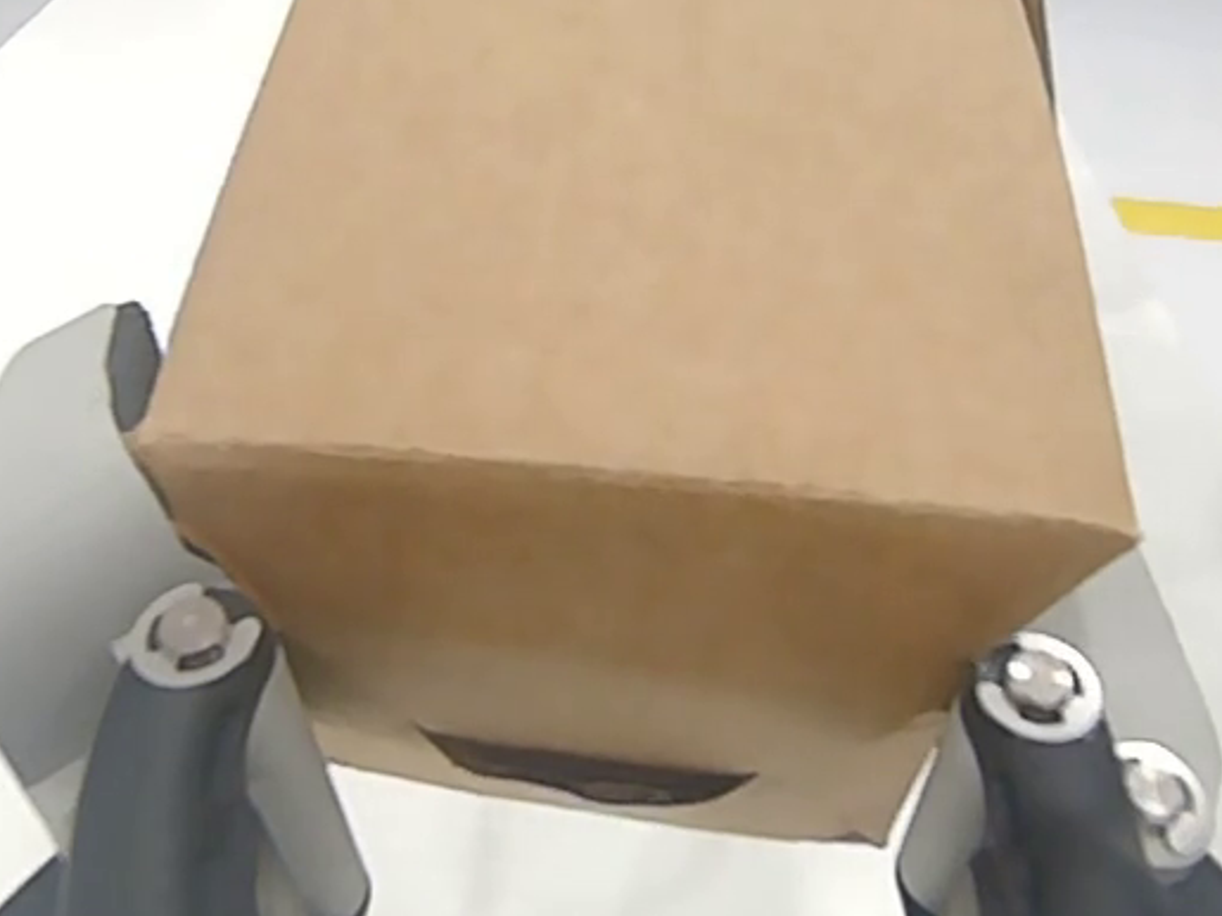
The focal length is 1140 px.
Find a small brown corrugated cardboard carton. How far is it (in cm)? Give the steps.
Pixel: (639, 373)
Opposite edges: (224, 194), (1097, 338)
Size in the image = √((1097 - 224)² + (338 - 194)²) = 885 px
Real size ≈ 7.4 cm
Depth = focal length · real size / size in the image = 1140 · 7.4 / 885 = 9.5 cm
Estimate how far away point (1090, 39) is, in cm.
223.7
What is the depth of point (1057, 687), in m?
0.09
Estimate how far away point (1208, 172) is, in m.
1.86
